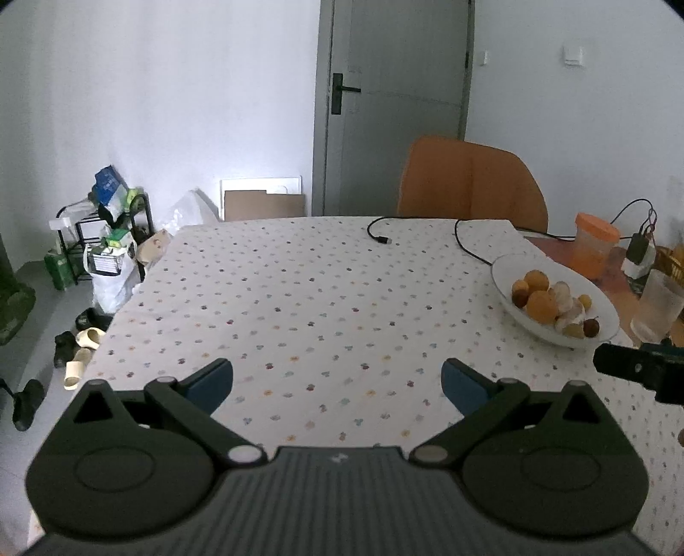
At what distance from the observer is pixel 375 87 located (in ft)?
4.941

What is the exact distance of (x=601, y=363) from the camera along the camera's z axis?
171 millimetres

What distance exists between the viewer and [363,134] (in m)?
1.645

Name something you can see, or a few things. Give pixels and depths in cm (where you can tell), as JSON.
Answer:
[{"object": "white plate", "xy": [607, 308], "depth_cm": 34.3}, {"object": "black cable", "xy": [382, 240]}, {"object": "orange chair", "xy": [470, 184], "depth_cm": 84.1}]

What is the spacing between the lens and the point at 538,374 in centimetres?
29.0

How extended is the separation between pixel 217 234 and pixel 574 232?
3.940 feet

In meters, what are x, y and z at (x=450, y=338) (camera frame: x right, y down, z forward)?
(0.123, 0.059, 0.337)

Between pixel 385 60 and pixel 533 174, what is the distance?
0.997 m

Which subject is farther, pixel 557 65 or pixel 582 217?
pixel 557 65

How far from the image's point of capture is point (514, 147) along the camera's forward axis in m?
1.261

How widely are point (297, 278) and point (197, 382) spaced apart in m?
0.325

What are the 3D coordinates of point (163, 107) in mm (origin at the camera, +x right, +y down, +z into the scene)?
(-994, -1007, 1386)

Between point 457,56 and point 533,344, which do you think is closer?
point 533,344

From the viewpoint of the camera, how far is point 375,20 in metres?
1.283

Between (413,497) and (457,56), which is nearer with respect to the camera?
(413,497)

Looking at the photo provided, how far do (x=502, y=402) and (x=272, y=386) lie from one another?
0.752 feet

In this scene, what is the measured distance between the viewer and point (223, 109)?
4.820 ft

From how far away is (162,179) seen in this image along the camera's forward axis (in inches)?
63.30
